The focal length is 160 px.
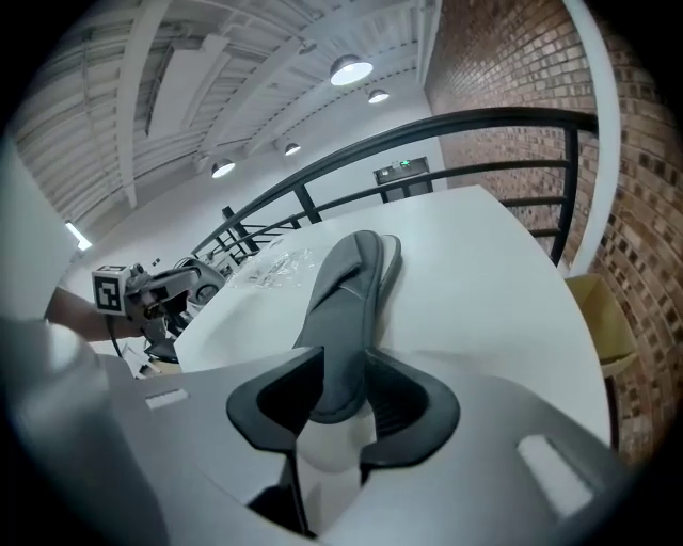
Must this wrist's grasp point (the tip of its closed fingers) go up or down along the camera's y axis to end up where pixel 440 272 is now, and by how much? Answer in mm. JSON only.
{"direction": "up", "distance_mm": 48}

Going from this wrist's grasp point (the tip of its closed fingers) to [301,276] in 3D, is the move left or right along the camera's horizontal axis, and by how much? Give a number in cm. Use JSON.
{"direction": "left", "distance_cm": 7.8}

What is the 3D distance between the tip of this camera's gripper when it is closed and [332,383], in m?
0.051

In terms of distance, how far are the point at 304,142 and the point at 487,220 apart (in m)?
6.442

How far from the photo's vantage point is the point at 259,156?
456.1cm

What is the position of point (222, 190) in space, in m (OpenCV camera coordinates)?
(-3.398, -2.206, 3.643)

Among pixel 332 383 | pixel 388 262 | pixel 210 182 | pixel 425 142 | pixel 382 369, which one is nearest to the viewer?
pixel 382 369

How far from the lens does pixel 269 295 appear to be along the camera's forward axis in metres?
0.314

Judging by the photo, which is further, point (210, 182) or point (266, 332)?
point (210, 182)

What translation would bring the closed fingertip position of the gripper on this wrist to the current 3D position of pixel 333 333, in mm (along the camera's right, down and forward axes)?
(-3, 11, 47)

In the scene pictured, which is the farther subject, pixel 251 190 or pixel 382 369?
pixel 251 190

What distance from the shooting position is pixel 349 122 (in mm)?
4091

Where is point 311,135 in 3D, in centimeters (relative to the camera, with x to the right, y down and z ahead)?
(-110.1, -454.5, 453.7)

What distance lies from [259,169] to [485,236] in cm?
632.8

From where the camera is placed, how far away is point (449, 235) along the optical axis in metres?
0.229

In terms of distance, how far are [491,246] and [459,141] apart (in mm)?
3717

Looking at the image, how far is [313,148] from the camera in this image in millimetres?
4810

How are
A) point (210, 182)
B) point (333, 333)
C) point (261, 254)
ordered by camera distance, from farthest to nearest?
point (210, 182), point (261, 254), point (333, 333)

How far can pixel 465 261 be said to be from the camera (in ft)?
0.577

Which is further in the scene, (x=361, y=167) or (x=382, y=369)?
(x=361, y=167)

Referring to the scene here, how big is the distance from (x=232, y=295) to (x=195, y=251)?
8.894ft

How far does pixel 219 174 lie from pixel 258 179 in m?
2.270

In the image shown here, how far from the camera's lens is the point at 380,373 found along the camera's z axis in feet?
0.259

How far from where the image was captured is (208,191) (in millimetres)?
3312

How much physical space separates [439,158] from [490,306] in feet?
20.692

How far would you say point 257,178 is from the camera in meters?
4.576

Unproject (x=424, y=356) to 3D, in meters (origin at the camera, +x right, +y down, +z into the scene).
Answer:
(0.070, 0.076, 0.120)
